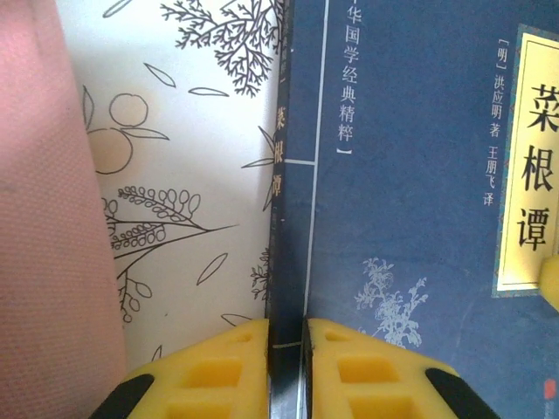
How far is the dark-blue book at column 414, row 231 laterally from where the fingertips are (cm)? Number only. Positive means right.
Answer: 3.9
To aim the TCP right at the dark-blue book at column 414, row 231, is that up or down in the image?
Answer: up
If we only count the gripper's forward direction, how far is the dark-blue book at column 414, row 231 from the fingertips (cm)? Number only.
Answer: 2.2
